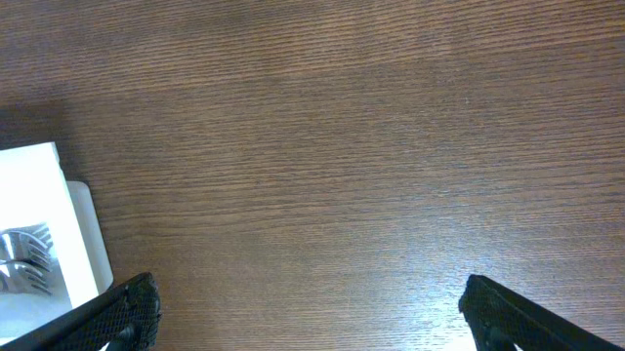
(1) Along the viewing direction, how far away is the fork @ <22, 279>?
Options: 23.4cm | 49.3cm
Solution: 23.4cm
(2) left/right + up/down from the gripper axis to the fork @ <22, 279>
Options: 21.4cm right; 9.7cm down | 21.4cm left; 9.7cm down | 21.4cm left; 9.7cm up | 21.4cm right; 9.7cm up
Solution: 21.4cm left; 9.7cm down
